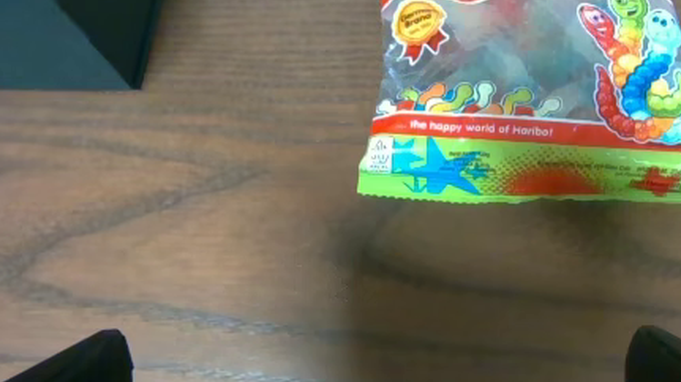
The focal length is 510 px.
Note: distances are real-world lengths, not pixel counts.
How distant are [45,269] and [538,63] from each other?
215mm

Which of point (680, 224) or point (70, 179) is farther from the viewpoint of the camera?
point (70, 179)

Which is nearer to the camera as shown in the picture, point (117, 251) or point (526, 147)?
point (526, 147)

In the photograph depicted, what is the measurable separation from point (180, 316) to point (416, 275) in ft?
0.305

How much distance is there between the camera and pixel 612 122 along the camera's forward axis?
18.7cm

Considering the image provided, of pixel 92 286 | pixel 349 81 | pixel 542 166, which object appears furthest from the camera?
pixel 349 81

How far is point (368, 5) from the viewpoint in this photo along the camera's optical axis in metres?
0.247

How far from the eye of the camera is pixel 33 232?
221 mm

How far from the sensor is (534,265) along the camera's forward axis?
0.197 metres

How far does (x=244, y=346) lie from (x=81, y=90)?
142 mm

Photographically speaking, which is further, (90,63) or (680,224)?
(90,63)

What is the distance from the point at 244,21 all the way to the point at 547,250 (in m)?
0.175

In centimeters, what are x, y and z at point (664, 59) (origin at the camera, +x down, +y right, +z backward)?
(-5.3, 12.9, -19.4)

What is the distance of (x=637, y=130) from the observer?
0.185 meters

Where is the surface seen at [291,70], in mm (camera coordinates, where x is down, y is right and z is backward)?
(-56, -22, -238)

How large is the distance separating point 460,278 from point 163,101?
0.153 metres

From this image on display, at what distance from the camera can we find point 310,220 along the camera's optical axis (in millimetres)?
212

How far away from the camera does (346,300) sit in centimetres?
19.9

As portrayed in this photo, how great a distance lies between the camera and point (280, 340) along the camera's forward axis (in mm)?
196

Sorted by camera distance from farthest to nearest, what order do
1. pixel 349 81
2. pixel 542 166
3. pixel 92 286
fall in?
pixel 349 81, pixel 92 286, pixel 542 166

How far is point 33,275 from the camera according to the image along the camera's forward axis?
8.46 inches

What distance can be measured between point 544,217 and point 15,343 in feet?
0.703

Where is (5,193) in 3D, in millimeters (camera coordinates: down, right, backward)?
(1, -144, -229)
